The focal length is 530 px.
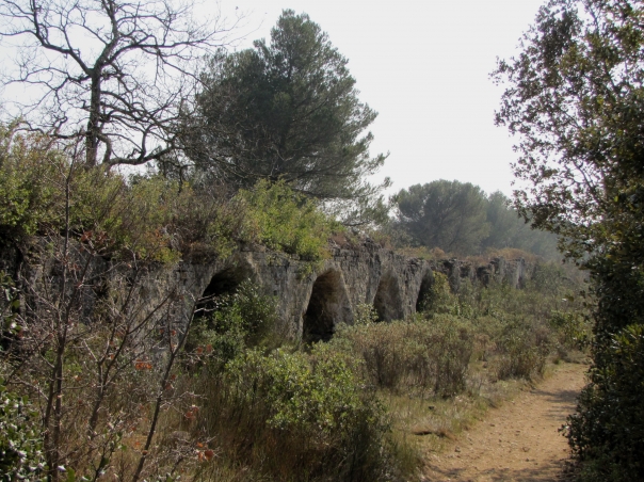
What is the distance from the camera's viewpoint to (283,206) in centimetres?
1084

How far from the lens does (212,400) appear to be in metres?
4.89

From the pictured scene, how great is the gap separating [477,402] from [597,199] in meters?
4.18

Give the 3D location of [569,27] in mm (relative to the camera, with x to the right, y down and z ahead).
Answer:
(3782, -3268, 8376)

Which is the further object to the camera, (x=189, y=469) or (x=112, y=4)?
(x=112, y=4)

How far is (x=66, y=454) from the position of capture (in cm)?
230

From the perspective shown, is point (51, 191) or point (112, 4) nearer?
point (51, 191)

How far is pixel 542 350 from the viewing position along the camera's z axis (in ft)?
44.8

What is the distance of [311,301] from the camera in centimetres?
1333

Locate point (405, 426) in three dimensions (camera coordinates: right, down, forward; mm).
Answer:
(1107, 2457, 7112)

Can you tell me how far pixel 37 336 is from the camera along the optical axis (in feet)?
8.42

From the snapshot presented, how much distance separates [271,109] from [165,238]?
10.2m

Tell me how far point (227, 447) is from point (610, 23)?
6201mm

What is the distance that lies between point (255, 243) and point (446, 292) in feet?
35.0

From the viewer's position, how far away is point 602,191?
6.78 metres

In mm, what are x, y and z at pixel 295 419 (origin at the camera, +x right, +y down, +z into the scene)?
(-242, 1636, 4864)

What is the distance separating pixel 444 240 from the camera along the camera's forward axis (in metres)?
37.8

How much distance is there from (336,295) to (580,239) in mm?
7342

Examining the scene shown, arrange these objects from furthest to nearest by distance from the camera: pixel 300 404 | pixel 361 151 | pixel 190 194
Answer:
pixel 361 151
pixel 190 194
pixel 300 404

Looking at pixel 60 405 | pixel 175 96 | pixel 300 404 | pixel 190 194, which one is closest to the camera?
pixel 60 405

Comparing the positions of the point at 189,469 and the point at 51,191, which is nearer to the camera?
the point at 189,469

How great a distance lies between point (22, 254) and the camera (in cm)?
491

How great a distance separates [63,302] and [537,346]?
13995 mm
